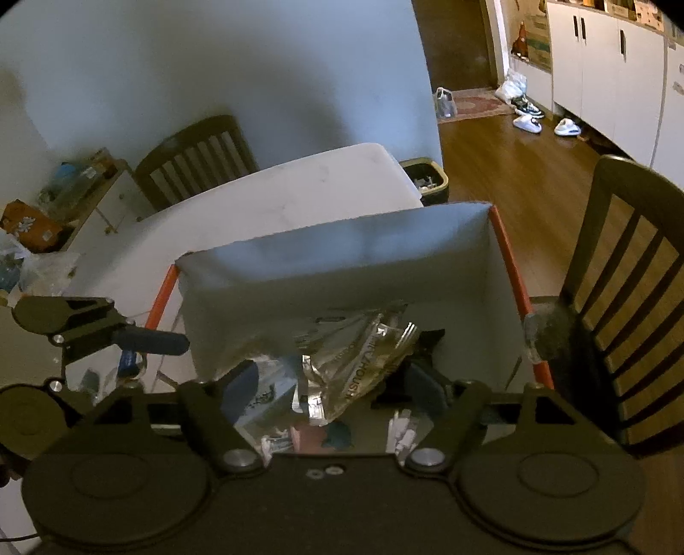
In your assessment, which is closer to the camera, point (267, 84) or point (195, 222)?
point (195, 222)

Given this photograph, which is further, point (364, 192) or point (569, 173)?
point (569, 173)

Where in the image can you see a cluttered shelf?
(43,214)

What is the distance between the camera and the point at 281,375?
25.3 centimetres

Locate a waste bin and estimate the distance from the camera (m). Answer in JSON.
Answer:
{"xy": [428, 179], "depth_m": 1.221}

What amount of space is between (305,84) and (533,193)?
1221mm

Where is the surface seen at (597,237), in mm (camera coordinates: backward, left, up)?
(-428, -478, 100)

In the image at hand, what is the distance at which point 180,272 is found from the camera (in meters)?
0.278

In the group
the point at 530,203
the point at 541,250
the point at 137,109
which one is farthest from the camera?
the point at 530,203

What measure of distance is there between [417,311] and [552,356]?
0.415 m

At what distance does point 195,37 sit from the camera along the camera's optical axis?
29.86 inches

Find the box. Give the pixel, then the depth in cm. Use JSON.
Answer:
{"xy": [342, 256], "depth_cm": 25.4}

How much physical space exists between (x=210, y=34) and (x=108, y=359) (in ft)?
3.491

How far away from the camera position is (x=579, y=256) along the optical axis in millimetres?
479

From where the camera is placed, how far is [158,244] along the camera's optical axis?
0.538 metres

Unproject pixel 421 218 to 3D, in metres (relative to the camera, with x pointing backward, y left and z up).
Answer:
(-0.217, -0.062, 0.053)

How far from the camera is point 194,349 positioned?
0.283m

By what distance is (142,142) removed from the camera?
1036 millimetres

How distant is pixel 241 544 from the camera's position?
0.034 m

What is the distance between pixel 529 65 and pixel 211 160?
2.405 meters

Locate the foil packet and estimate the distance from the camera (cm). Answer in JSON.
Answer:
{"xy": [351, 367], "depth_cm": 20.7}
